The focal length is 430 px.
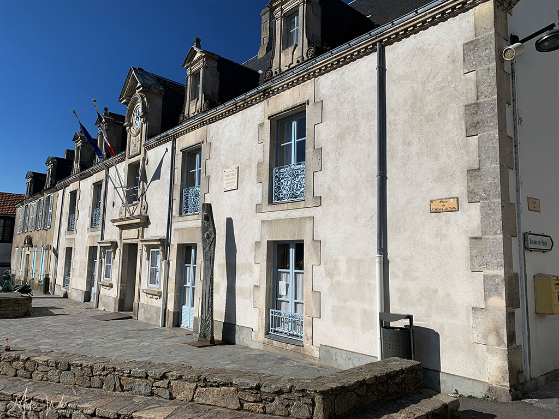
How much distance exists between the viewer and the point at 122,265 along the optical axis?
1289 cm

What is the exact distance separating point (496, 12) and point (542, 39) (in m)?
0.70

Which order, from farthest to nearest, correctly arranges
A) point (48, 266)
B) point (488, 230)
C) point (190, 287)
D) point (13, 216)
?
point (13, 216) → point (48, 266) → point (190, 287) → point (488, 230)

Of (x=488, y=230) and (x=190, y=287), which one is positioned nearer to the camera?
(x=488, y=230)

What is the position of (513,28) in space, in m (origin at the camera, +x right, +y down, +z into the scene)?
(2.91, -2.25, 5.38)

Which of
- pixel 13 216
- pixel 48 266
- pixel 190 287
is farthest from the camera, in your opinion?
pixel 13 216

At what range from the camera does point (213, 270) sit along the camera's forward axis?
8766 millimetres

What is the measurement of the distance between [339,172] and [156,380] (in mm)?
3830

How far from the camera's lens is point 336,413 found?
11.5ft

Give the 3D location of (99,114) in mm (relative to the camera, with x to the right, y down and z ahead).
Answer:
(-5554, -2932, 13328)

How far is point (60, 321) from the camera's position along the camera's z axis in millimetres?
10961

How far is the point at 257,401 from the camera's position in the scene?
372 cm

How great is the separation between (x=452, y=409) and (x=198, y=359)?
415cm

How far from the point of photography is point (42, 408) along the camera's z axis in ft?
14.9

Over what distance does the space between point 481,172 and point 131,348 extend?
21.0 ft

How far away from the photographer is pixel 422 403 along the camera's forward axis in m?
3.93

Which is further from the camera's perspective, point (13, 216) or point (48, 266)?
point (13, 216)

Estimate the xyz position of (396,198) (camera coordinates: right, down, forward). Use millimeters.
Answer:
(1552, -141, 5738)

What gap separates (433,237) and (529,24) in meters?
3.18

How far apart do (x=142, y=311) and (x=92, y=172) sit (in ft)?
23.4

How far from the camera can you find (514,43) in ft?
17.1

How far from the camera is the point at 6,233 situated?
31.0m

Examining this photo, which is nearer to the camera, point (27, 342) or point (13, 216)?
point (27, 342)
